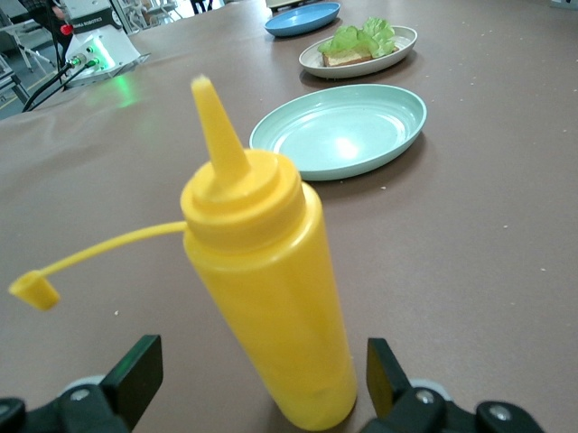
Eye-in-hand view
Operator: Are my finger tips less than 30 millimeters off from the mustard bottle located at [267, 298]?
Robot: No.
